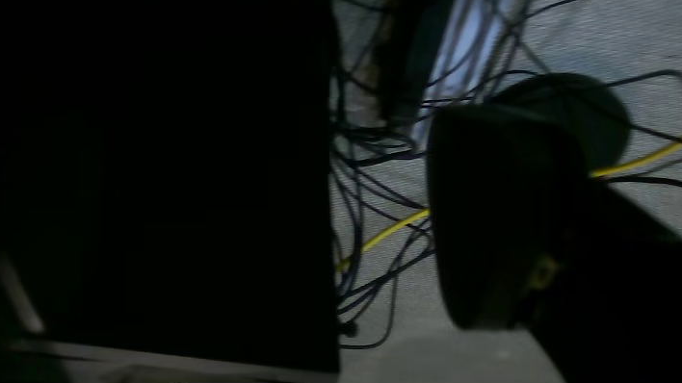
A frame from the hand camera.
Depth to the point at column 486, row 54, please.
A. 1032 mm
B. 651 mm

B

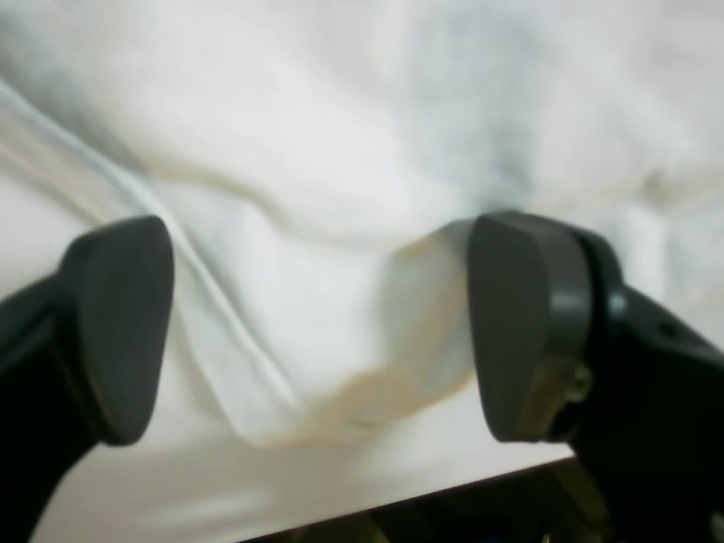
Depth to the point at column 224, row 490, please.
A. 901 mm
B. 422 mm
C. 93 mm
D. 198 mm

D

